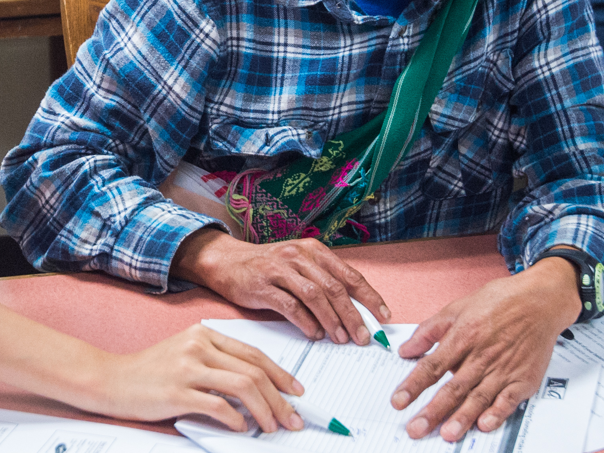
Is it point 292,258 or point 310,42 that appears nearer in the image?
point 292,258

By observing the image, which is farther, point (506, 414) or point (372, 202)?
point (372, 202)

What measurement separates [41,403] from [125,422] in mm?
71

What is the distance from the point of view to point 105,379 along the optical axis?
81 cm

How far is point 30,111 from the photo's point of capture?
2.80 meters

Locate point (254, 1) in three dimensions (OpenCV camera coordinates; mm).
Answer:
(-50, -239, 1130)

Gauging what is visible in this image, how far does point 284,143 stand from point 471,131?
246mm

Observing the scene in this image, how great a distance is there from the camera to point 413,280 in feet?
3.46

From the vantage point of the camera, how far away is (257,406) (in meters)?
0.79

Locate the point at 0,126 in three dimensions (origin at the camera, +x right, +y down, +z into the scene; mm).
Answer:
(-777, -259, 2778)

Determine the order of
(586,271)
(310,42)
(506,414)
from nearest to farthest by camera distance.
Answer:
(506,414) → (586,271) → (310,42)

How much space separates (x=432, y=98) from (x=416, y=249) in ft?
0.55

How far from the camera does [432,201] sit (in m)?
1.29

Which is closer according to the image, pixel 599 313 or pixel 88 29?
pixel 599 313

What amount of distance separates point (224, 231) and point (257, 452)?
1.12ft

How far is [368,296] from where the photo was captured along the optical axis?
0.96 metres

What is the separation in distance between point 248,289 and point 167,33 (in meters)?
0.30

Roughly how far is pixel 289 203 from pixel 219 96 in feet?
0.46

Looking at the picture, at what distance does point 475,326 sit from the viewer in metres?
0.86

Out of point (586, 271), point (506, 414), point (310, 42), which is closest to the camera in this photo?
point (506, 414)

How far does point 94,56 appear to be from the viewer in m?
1.11

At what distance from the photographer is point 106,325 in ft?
3.16

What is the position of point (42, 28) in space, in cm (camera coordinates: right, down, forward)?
(-49, -38, 203)
